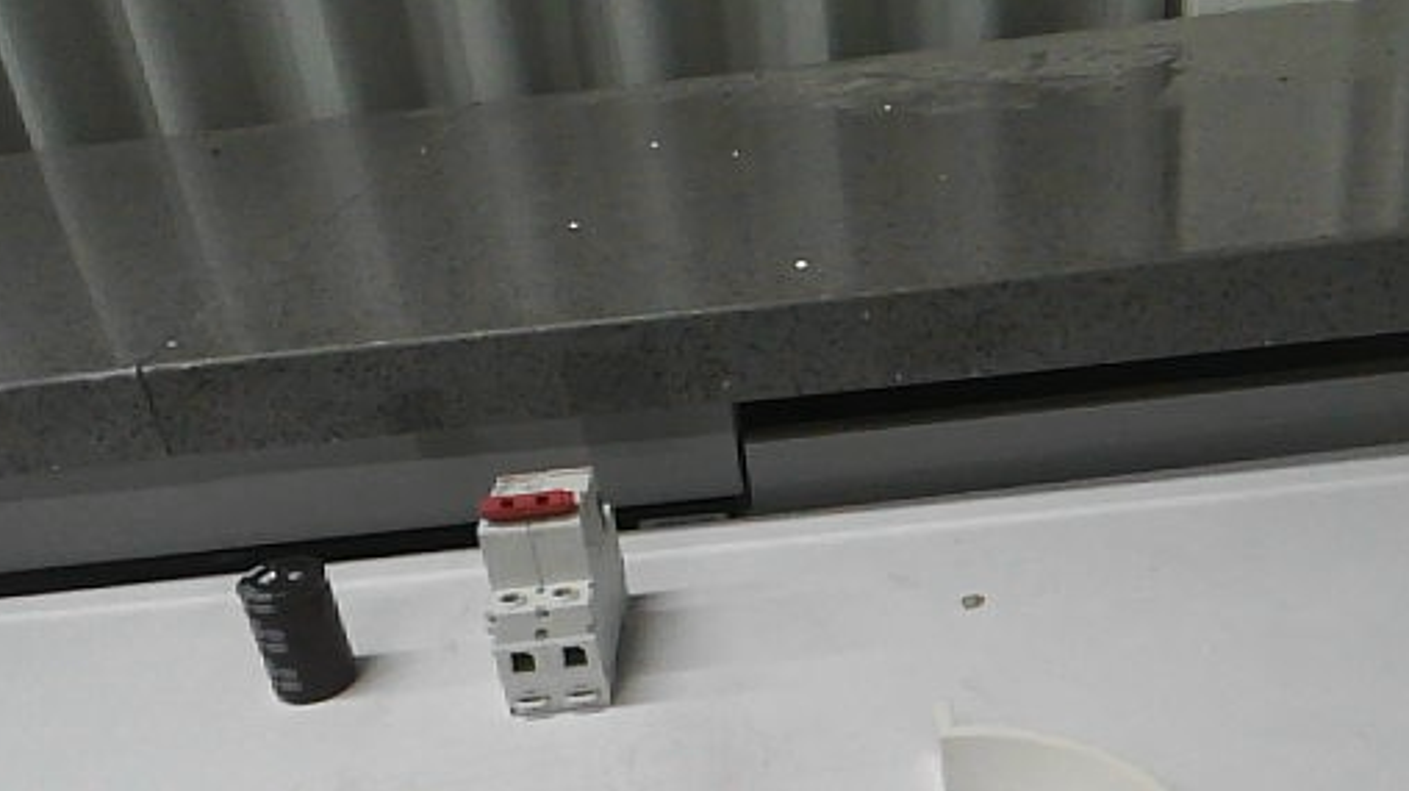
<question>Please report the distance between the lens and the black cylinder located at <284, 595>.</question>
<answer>approx. 18.7 inches</answer>
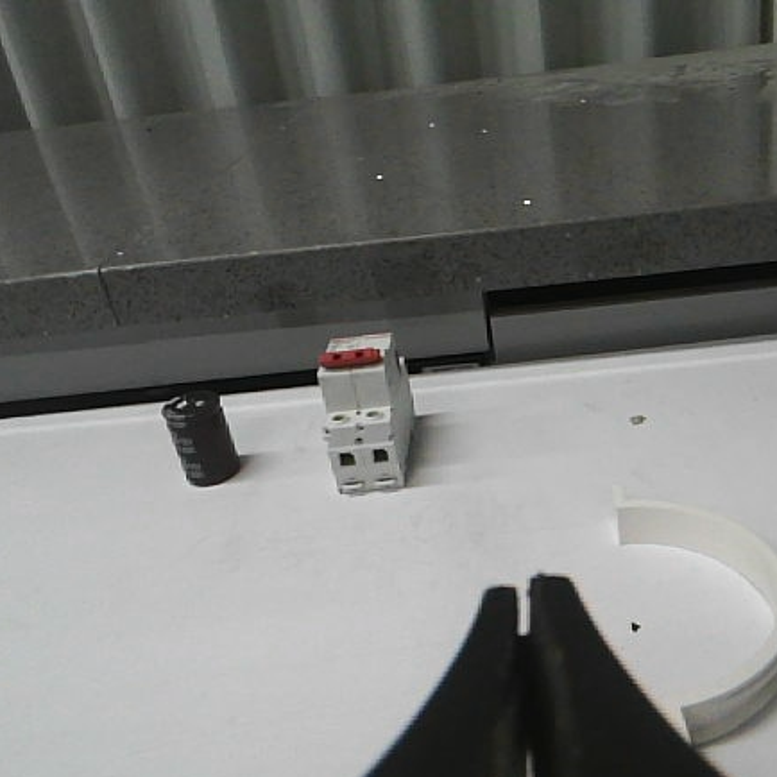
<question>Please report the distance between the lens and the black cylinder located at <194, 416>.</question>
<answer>approx. 18.7 inches</answer>
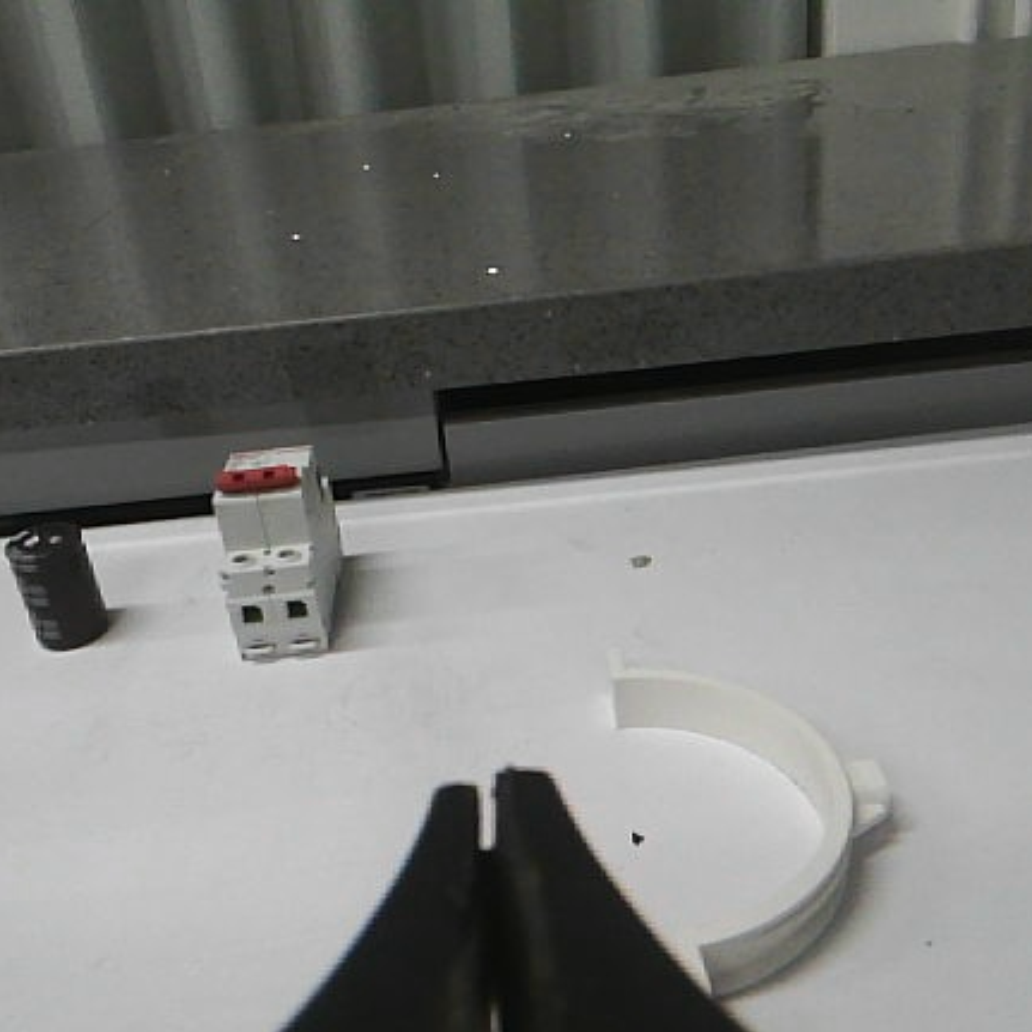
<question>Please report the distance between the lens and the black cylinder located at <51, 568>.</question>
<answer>approx. 18.8 inches</answer>
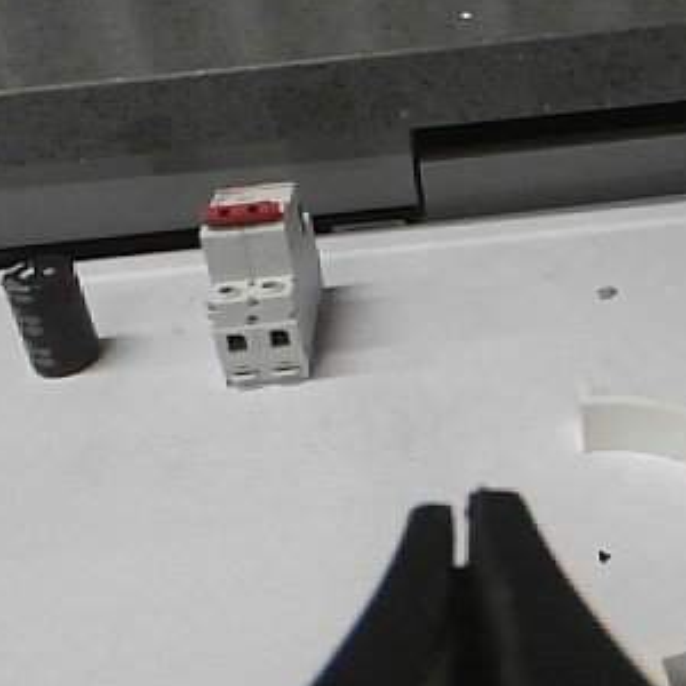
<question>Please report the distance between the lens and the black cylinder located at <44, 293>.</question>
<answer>approx. 18.8 inches</answer>
